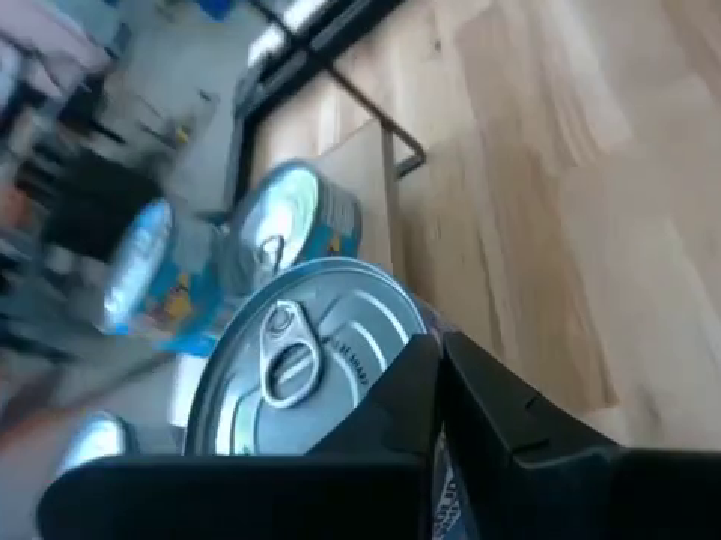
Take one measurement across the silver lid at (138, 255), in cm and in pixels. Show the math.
True size ≈ 8.5 cm
Opposite edges: (101, 330), (165, 202)
Apparent size = sqrt((165 - 101)^2 + (330 - 202)^2) = 143 px
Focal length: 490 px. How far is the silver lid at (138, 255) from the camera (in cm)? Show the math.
Distance from the camera = focal length * true size / apparent size = 490 * 8.5 / 143 = 29.1 cm
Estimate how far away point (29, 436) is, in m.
3.253
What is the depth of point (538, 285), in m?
0.234
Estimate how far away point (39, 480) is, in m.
2.854
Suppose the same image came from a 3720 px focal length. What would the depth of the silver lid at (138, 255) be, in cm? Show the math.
Distance from the camera = focal length * true size / apparent size = 3720 * 8.5 / 143 = 221.1 cm
